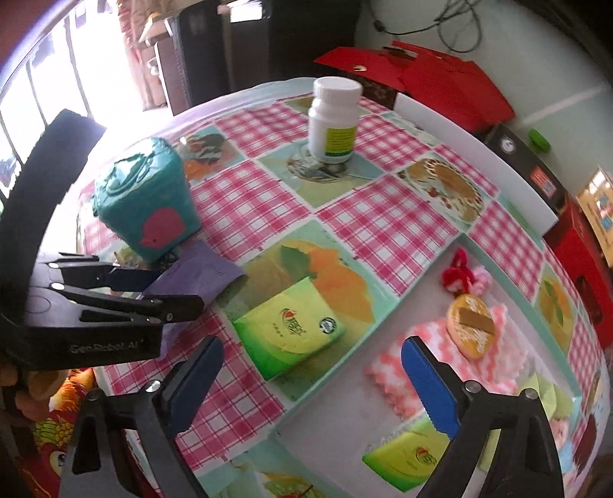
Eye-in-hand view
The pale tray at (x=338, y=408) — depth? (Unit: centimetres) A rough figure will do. 14
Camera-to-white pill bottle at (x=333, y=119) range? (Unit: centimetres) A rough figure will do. 21
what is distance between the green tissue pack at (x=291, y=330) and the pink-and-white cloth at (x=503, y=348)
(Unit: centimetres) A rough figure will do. 19
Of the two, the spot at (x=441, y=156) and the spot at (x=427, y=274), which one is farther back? spot at (x=441, y=156)
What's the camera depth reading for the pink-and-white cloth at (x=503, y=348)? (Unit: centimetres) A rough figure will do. 16
